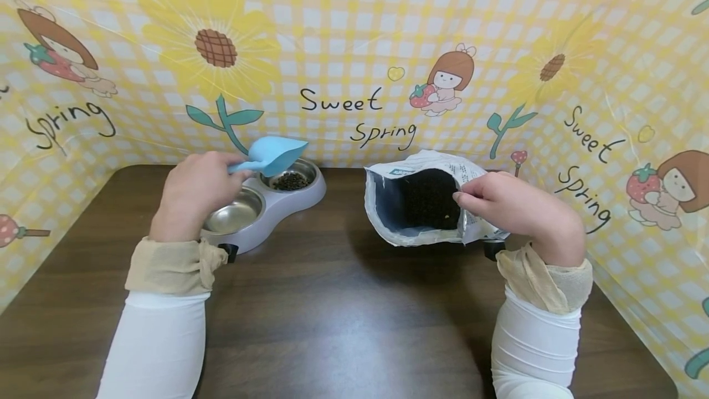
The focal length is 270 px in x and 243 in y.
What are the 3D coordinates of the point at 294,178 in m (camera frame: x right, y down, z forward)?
(-0.167, -0.055, 0.635)

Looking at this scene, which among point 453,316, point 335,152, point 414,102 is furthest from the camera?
point 335,152

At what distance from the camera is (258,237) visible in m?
0.515

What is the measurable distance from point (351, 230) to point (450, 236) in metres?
0.241

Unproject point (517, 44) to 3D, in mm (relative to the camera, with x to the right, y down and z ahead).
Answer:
(278, -317, 495)

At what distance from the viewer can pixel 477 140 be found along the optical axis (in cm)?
68.7

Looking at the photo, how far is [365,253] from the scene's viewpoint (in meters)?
0.538

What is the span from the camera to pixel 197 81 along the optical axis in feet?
1.471

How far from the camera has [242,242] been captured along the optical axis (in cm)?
49.6

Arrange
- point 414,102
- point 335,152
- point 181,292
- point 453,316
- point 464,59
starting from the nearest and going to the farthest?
point 181,292 < point 453,316 < point 464,59 < point 414,102 < point 335,152

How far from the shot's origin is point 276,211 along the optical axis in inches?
20.97

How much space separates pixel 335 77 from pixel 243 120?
201 mm

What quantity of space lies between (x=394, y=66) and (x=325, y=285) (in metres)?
0.449

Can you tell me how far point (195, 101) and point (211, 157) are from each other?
0.207 m

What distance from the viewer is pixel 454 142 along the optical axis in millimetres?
682

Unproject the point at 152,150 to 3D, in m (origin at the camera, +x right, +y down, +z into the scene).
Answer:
(-0.472, -0.120, 0.598)

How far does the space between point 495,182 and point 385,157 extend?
0.407 meters

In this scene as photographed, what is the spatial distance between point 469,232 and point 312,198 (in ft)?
1.138

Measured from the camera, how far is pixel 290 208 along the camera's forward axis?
56.4cm

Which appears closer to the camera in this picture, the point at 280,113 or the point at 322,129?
the point at 280,113

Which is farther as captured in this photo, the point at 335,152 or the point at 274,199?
the point at 335,152

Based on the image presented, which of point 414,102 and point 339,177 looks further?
point 339,177

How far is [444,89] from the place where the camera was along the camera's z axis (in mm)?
556
